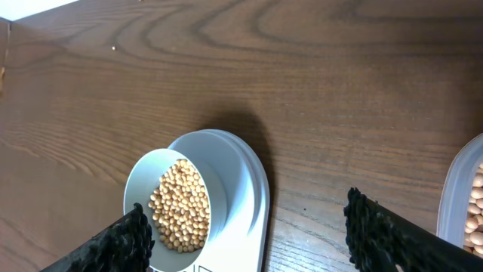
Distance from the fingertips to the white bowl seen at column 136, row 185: 8.4in.
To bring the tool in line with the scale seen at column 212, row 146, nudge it left.
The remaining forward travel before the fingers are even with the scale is 6.6in.
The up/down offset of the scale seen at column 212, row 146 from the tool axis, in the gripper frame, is 2.1in down.
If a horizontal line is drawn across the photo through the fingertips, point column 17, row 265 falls below it.
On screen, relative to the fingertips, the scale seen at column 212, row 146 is higher.
